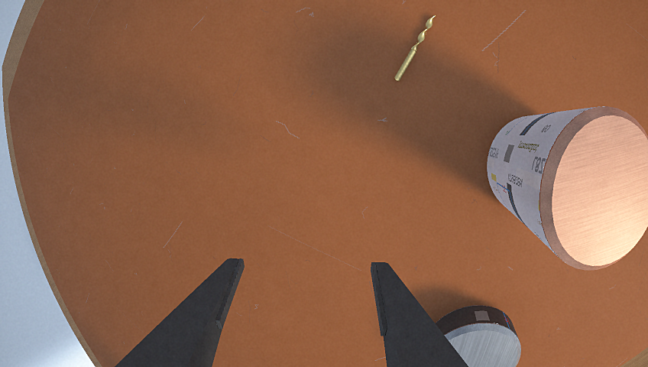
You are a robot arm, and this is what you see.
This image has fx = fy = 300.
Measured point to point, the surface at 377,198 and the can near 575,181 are 0.152 m apart.
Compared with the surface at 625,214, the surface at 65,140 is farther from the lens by 0.291 m.
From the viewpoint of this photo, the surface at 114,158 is 0.323 m away.
